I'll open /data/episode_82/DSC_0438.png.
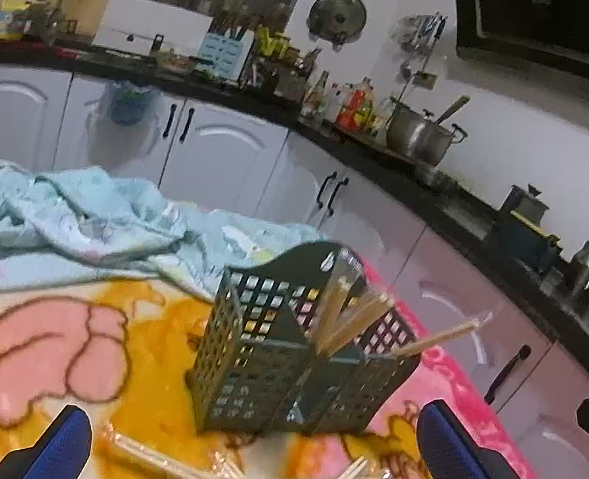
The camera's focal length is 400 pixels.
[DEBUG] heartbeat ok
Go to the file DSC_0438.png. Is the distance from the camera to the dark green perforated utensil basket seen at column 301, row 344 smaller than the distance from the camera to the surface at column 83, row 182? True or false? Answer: true
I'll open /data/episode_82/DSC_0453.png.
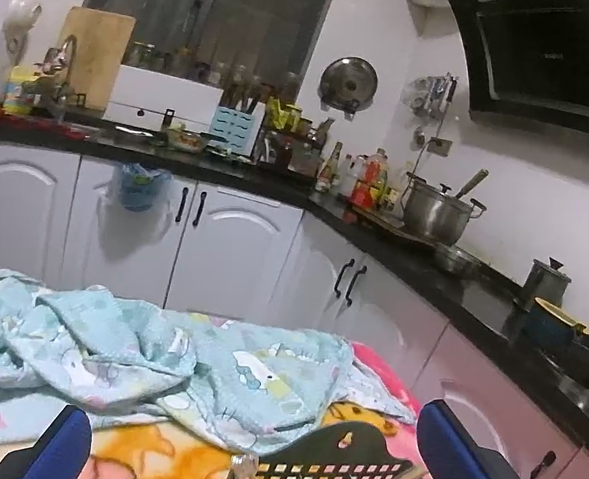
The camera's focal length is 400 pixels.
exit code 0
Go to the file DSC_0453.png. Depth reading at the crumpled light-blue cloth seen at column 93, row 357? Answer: Its depth is about 415 mm.
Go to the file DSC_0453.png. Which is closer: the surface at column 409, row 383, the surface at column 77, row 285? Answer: The surface at column 409, row 383.
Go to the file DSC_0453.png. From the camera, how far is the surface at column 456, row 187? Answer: About 1593 mm.
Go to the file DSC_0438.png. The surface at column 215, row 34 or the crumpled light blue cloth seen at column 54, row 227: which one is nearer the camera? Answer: That's the crumpled light blue cloth seen at column 54, row 227.
